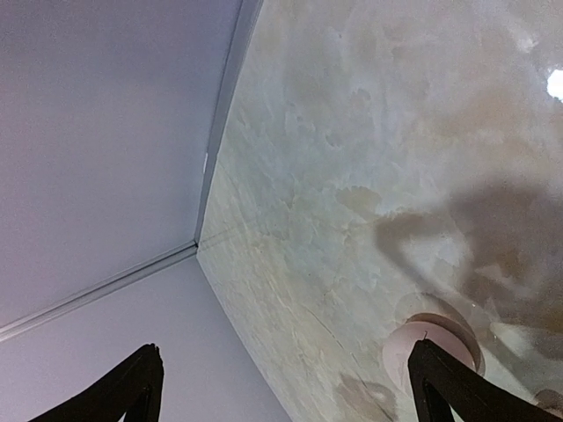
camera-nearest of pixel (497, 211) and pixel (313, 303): pixel (497, 211)
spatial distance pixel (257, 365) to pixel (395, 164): 62 centimetres
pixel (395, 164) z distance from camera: 11 centimetres
